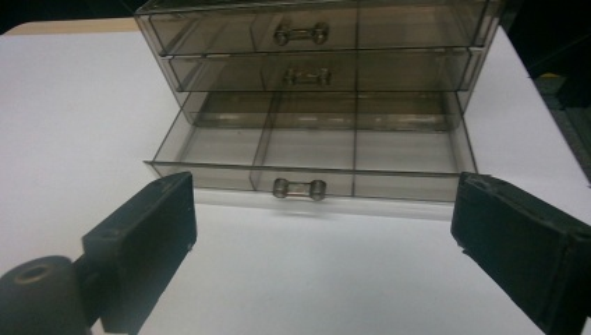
Q1. how far is it the spot at pixel (251,123) to the spot at pixel (279,106)
A. 0.015 m
B. 0.008 m
C. 0.030 m
A1. C

Q2. What is the depth value of the spot at pixel (466,95)?
A. 0.101 m
B. 0.048 m
C. 0.214 m
A2. C

Q3. How far would I have to move to get from the spot at pixel (466,95) to the spot at pixel (425,70) in a straight line?
A. 0.025 m
B. 0.038 m
A3. B

Q4. How far does the camera sit from the spot at pixel (389,34)?
A. 0.124 m
B. 0.294 m
C. 0.191 m
A4. C

Q5. Quick one: depth of the spot at pixel (279,106)?
A. 0.142 m
B. 0.277 m
C. 0.072 m
D. 0.037 m
A5. B

Q6. What's the z-distance of the spot at pixel (251,123) from the camera?
A. 0.131 m
B. 0.272 m
A6. B

Q7. What's the distance to the spot at pixel (425,70) from the camera position?
A. 0.204 m
B. 0.326 m
C. 0.127 m
A7. A

